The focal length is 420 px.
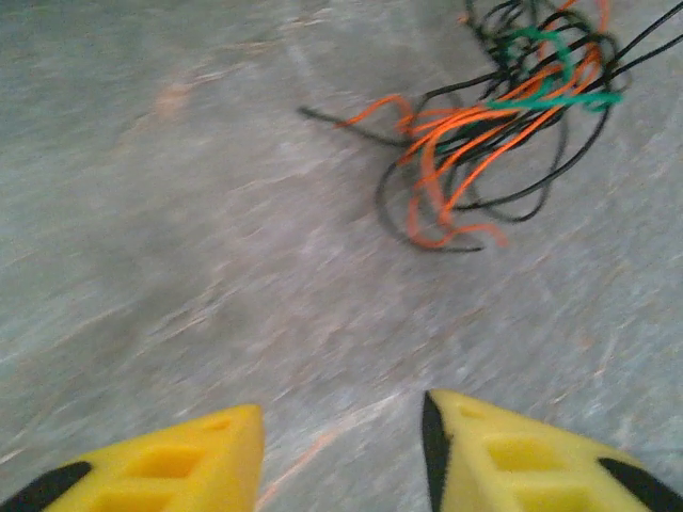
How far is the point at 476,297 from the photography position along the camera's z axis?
0.784ft

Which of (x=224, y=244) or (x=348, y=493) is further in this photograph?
(x=348, y=493)

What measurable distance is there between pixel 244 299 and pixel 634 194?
0.285 m

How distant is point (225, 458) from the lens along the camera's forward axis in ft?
0.217

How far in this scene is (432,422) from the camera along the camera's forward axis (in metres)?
0.080

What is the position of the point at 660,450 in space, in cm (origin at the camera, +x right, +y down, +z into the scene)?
(24.6, 14.7, 31.6)

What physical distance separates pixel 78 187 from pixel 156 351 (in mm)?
70

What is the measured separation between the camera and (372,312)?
0.211m

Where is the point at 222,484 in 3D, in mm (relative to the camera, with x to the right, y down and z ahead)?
(-18, 35, 65)

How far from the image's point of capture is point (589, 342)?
28.1 cm

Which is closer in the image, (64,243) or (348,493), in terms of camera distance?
(64,243)

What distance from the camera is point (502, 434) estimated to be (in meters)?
0.066

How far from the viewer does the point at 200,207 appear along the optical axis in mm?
176

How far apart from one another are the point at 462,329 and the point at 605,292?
0.127m

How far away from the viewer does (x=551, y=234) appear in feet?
0.864

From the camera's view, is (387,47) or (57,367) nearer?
(57,367)

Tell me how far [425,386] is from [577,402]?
12.7cm
